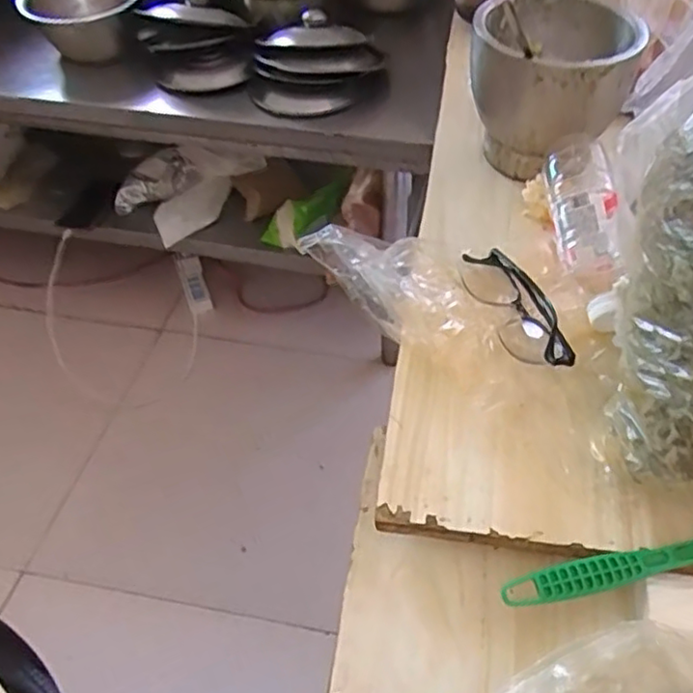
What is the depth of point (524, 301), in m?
0.487
